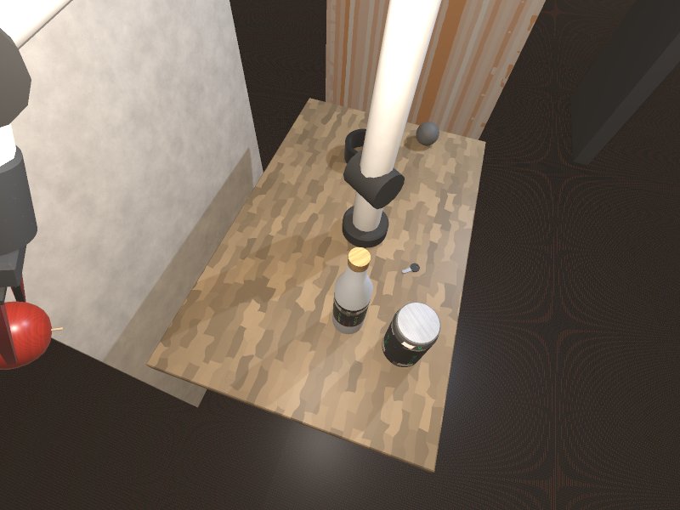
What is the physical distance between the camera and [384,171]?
1.915 ft

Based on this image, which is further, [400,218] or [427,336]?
[400,218]

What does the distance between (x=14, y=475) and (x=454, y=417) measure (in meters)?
1.688

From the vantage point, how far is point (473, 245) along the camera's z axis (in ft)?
6.268

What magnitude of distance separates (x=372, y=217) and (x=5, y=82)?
1.805ft

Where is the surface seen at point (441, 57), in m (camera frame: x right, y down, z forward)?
(0.283, -0.550, 0.970)

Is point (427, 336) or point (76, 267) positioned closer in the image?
point (427, 336)

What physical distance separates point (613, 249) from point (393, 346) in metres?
1.995

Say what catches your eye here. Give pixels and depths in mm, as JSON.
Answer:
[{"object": "jar", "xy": [410, 334], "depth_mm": 517}, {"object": "ball", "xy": [427, 133], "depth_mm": 878}, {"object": "bottle", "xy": [353, 292], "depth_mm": 514}]

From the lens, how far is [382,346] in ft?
2.077

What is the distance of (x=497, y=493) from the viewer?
1323 millimetres

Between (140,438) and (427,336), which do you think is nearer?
(427,336)

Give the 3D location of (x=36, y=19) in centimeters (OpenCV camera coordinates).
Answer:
(-17.9, -13.9, 20.6)

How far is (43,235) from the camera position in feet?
1.902

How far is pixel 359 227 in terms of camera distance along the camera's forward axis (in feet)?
2.375

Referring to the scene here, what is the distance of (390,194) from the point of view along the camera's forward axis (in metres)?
0.629

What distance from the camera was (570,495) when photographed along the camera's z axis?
52.41 inches

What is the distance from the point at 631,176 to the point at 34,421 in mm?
3411
